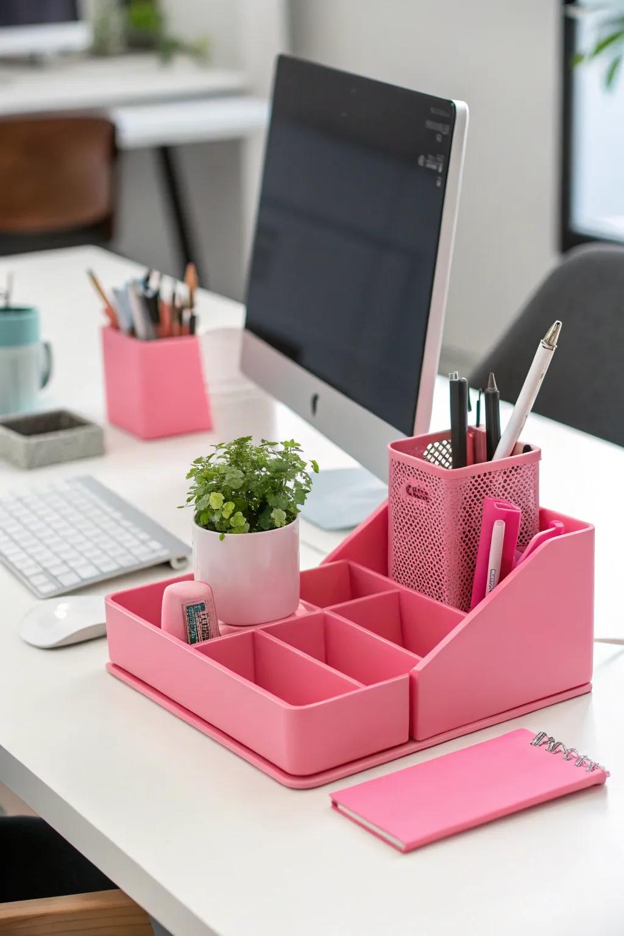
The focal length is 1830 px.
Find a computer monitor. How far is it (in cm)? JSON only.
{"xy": [354, 254], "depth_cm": 145.6}
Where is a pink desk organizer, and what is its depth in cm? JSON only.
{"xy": [368, 658], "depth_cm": 118.0}
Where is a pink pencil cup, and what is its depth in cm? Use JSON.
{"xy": [450, 511], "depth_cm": 120.2}
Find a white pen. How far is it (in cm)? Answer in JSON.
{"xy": [528, 392], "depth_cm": 121.4}
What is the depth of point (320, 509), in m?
1.52
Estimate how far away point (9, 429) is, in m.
1.68
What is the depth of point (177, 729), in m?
1.17
